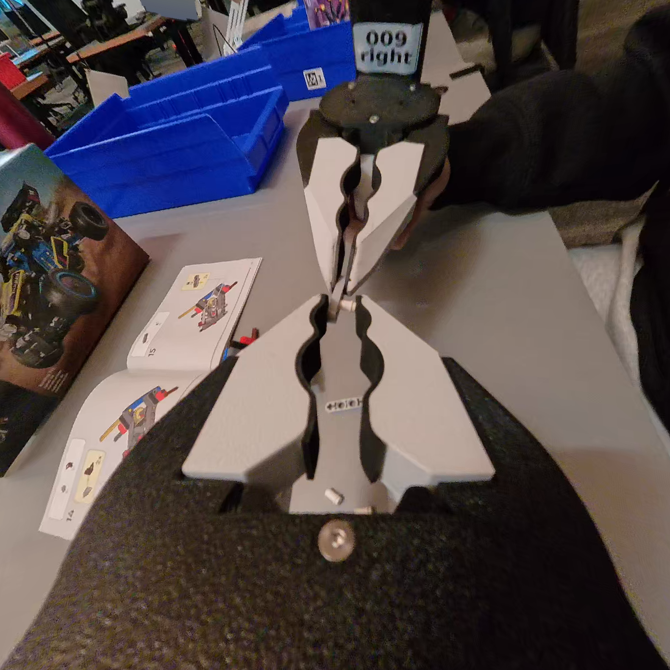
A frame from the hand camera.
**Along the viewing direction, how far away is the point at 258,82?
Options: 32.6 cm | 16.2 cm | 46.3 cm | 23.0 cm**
46.3 cm

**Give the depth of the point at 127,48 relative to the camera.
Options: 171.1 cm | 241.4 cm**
241.4 cm

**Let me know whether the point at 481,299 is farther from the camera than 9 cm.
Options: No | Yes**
Yes

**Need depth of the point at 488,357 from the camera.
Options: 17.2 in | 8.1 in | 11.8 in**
8.1 in

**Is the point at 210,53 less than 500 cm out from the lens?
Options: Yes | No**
Yes

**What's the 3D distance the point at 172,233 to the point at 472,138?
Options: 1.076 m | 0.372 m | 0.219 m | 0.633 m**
0.372 m

